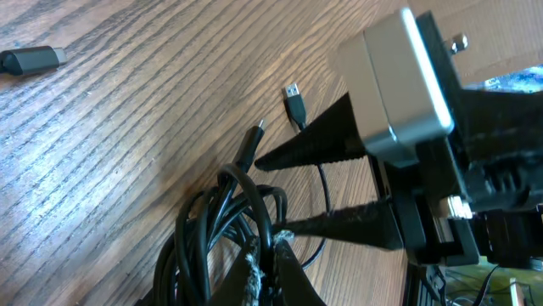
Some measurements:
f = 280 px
depth from camera for the surface at column 135, row 256
Give it in mm. Just the number. -> 158
depth from camera for the surface at column 223, row 276
Give it in mm. Just the number. -> 197
depth from camera for the surface at column 340, row 254
Give it in mm. Just the number. -> 303
depth from camera for the surface at column 27, row 222
Give it in mm. Just the number. -> 128
